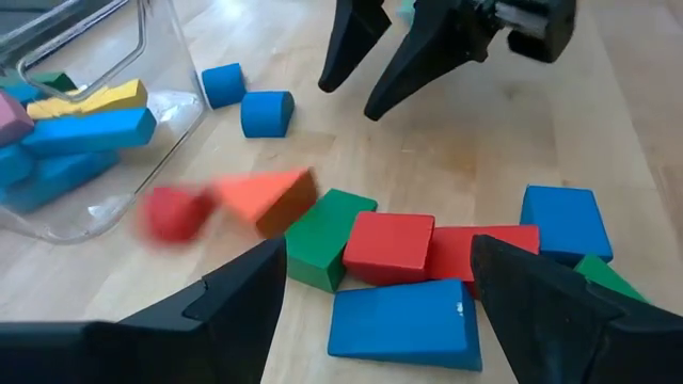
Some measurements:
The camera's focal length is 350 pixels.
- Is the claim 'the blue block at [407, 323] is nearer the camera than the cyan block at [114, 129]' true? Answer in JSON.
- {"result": "yes"}
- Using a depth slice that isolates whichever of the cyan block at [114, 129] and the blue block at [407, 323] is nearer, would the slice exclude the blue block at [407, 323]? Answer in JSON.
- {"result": "no"}
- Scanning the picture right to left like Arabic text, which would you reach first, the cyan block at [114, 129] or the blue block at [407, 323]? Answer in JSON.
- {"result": "the blue block"}
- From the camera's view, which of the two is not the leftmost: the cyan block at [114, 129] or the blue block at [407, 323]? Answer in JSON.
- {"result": "the blue block"}
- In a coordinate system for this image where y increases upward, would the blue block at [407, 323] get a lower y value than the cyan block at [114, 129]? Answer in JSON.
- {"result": "yes"}
